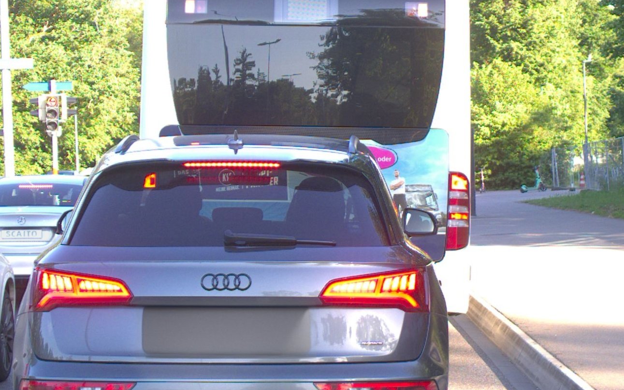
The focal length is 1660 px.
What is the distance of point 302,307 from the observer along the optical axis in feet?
21.5

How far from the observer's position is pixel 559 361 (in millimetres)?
11438

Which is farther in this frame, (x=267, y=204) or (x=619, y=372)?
(x=619, y=372)

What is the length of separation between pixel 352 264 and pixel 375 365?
41 centimetres

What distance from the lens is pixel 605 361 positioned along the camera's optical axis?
1119 centimetres

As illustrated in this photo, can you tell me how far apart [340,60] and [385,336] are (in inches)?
236

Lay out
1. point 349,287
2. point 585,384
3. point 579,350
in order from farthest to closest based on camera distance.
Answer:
1. point 579,350
2. point 585,384
3. point 349,287

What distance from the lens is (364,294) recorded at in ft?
21.8

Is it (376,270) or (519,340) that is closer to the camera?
(376,270)

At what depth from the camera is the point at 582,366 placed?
36.3 ft

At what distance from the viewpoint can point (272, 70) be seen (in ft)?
40.5

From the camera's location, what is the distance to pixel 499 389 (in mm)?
11203

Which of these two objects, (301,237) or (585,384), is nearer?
(301,237)

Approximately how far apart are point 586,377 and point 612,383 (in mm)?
495

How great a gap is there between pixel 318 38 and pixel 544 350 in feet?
9.30

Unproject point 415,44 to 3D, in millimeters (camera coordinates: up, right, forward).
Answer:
(1116, 771, 12309)

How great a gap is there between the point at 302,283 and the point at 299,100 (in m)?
5.81

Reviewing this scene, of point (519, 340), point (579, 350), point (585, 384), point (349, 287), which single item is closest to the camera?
point (349, 287)

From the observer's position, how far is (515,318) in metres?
14.6

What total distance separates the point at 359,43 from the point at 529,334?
2.77m

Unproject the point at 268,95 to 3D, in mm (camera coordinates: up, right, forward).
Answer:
(739, -328, 12352)

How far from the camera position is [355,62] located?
12343 mm

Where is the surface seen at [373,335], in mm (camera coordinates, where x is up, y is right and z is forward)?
(-556, 246, 6581)
